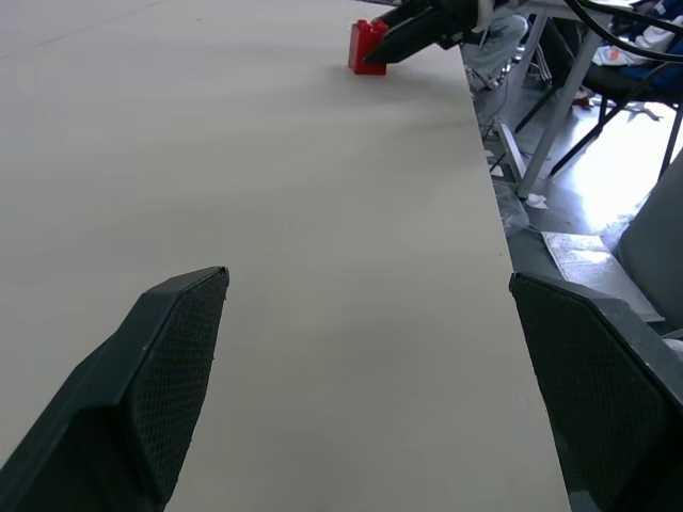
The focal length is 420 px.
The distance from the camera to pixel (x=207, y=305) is 0.088 m.
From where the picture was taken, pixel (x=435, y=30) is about 0.356 m away.
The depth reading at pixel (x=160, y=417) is 0.065 m.
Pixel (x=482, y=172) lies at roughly 0.280 m from the camera.
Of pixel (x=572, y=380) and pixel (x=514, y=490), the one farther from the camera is pixel (x=514, y=490).
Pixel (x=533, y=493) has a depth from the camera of 0.124 m.
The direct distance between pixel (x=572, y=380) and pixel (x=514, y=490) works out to 0.068 m.
